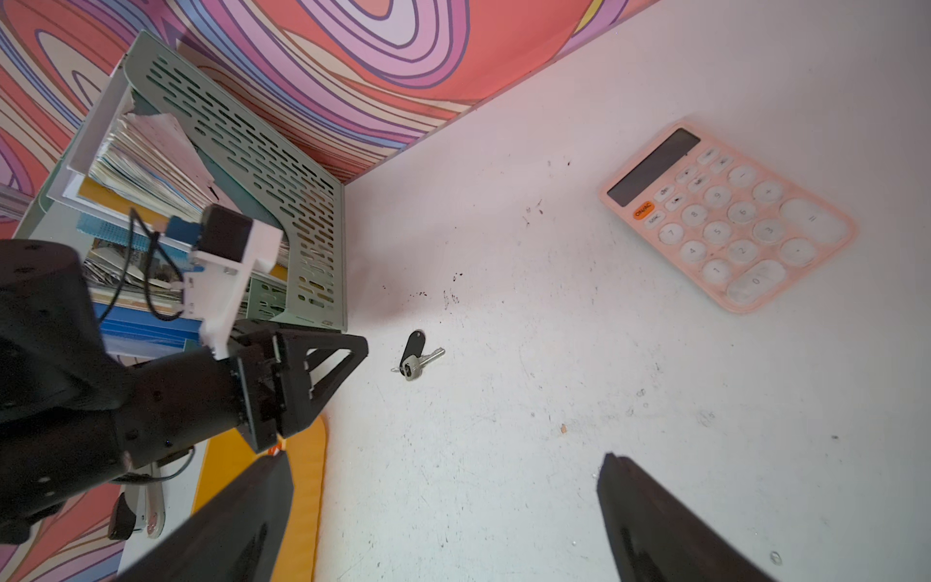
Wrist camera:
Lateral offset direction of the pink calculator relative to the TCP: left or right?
right
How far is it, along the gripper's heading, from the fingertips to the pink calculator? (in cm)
17.3
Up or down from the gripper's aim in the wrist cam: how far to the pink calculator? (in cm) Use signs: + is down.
-2.0
